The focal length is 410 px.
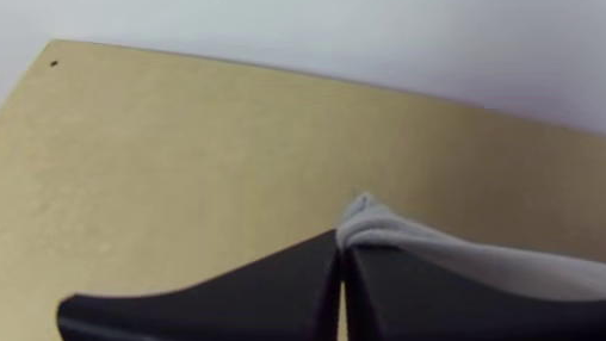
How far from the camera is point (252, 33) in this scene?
10.41 inches

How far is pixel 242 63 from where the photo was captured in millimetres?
280

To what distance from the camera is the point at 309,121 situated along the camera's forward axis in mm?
254

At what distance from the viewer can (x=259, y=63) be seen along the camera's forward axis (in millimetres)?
285

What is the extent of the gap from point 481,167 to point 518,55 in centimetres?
8.1

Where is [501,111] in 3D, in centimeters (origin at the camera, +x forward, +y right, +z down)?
(28.3, 14.9, -4.3)

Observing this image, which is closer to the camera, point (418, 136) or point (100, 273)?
point (100, 273)

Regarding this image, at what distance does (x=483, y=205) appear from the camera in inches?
8.90

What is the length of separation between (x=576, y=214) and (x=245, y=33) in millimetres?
252

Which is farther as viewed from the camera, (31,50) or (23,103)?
(31,50)

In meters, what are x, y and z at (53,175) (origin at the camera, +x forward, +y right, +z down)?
(0.222, -0.155, 0.007)

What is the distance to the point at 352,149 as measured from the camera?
0.800 ft

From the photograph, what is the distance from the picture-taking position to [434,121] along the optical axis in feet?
0.851

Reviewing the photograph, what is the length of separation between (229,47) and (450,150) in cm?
16.4

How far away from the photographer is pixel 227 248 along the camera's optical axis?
0.207 m

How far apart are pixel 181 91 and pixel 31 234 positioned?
13.5 cm

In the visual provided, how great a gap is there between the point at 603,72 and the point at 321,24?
0.676 ft

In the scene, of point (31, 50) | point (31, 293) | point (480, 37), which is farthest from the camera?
point (31, 50)

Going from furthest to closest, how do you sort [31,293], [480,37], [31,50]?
[31,50] > [480,37] > [31,293]

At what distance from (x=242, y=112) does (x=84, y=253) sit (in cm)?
12.9

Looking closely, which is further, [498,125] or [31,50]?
[31,50]

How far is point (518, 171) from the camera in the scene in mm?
240

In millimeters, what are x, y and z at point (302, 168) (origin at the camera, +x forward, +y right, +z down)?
(235, 0, -1)
